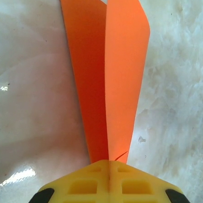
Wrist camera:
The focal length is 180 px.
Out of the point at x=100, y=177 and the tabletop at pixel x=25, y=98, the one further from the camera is the tabletop at pixel x=25, y=98.
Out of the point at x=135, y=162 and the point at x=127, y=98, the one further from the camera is the point at x=135, y=162.
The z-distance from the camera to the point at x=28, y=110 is 96 mm.
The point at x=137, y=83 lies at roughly 155 mm from the camera.
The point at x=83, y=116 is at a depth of 118 mm.
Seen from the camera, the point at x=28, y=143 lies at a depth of 98 mm.
